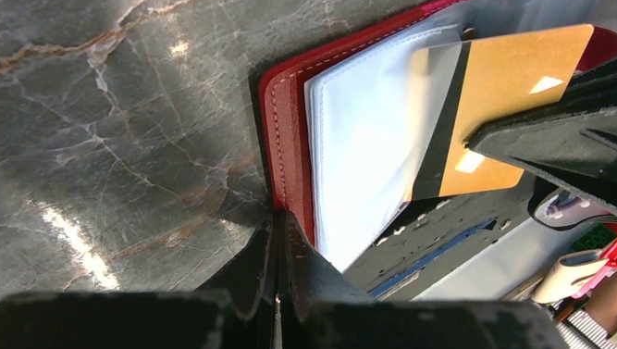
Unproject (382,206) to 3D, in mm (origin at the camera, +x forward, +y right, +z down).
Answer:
(176, 32, 14)

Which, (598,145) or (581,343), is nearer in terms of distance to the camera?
(598,145)

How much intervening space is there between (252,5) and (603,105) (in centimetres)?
12.2

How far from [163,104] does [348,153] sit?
6.6 cm

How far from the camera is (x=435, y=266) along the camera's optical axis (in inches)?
11.74

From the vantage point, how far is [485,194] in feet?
0.878

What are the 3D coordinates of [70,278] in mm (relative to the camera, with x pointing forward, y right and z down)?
(112, -69, 30)

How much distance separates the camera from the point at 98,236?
10.8 cm

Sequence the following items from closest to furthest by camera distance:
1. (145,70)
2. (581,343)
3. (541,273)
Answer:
(145,70) < (541,273) < (581,343)

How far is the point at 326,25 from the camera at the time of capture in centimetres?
10.9

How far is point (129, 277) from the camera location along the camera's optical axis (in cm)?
12.6

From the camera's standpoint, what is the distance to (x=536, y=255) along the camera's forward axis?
516 mm

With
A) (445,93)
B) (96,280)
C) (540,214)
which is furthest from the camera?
(540,214)

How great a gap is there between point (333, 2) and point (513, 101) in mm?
80

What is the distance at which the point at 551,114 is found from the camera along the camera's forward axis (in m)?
0.145

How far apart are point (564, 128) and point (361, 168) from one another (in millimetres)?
73

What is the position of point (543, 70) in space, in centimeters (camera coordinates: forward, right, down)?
(13.6, 7.7, -3.4)

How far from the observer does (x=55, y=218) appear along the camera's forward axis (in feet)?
0.317

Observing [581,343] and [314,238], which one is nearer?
[314,238]

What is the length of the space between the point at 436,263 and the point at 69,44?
276 millimetres

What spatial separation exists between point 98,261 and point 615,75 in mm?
180

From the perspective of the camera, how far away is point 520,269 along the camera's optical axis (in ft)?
1.724

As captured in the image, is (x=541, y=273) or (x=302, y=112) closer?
(x=302, y=112)
